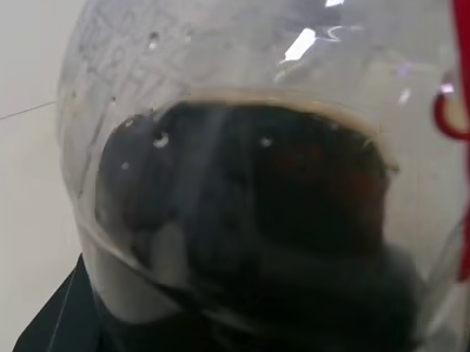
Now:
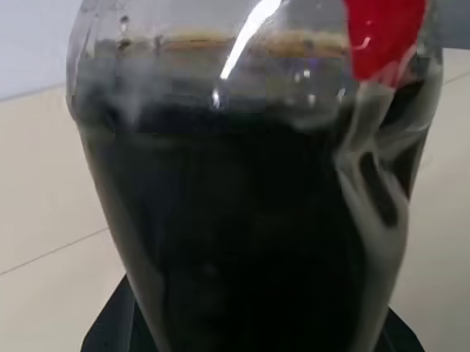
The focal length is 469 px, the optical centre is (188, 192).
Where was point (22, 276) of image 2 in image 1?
out of view
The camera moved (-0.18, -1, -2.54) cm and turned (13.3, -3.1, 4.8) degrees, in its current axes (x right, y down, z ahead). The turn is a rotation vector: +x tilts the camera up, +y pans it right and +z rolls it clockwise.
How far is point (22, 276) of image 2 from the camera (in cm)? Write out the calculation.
Match in image 1: out of view, so can't triangulate
Estimated depth ~ 26.4 cm
